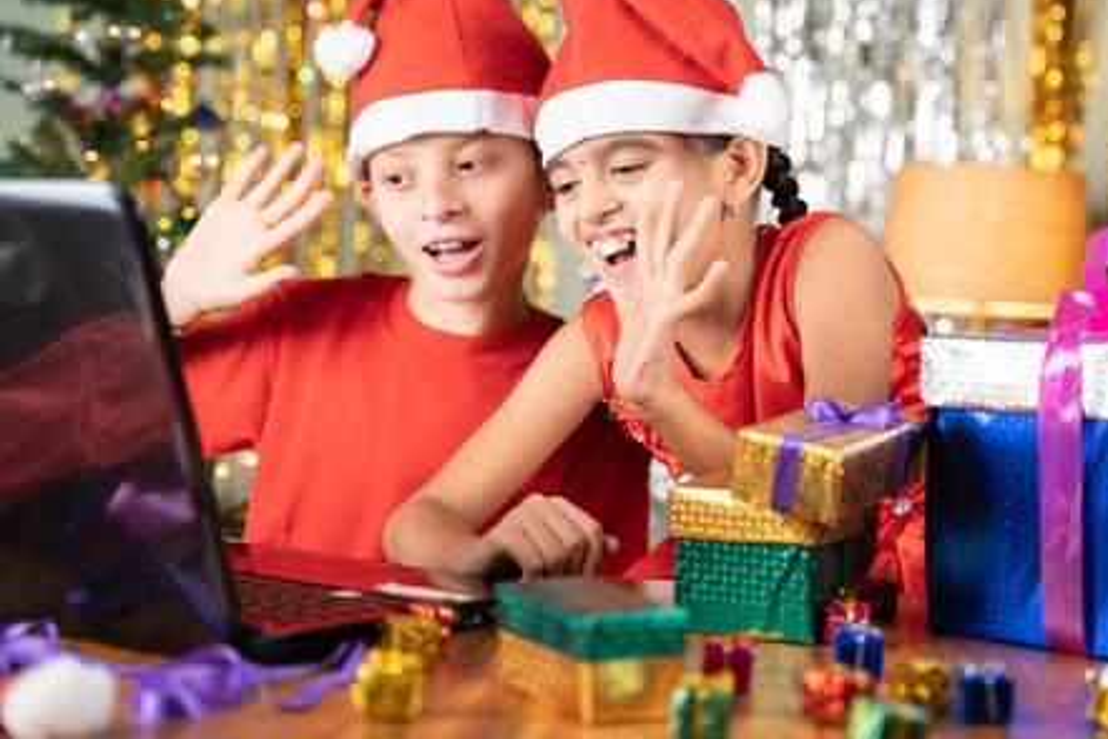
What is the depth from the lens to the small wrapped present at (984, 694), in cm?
88.1
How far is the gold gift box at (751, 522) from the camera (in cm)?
107.5
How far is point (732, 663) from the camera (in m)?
0.928
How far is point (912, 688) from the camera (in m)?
0.895
